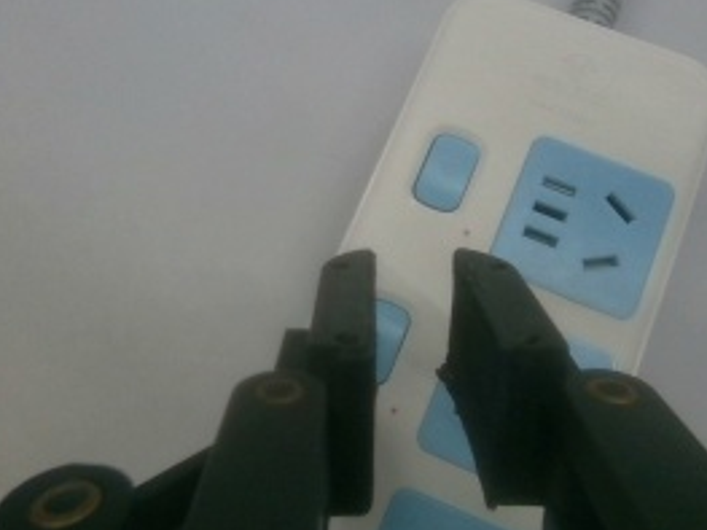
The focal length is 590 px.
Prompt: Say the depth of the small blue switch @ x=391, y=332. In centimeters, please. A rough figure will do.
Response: Approx. 13cm

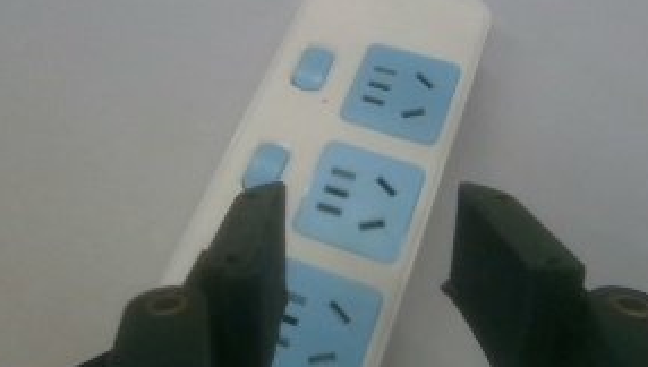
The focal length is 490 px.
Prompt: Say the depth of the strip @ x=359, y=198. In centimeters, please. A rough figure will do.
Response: Approx. 16cm

